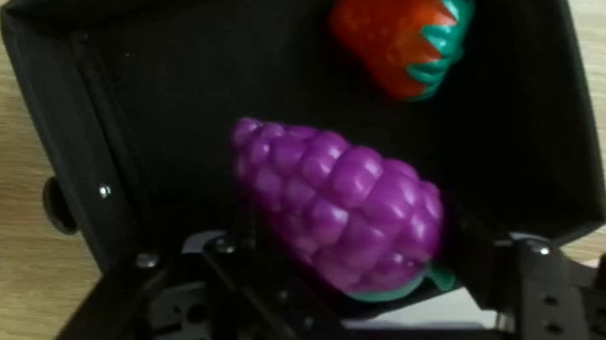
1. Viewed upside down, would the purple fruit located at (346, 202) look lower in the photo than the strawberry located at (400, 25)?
no
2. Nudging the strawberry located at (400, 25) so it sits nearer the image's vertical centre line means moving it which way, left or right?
left
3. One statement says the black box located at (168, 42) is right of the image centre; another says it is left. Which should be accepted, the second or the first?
the second
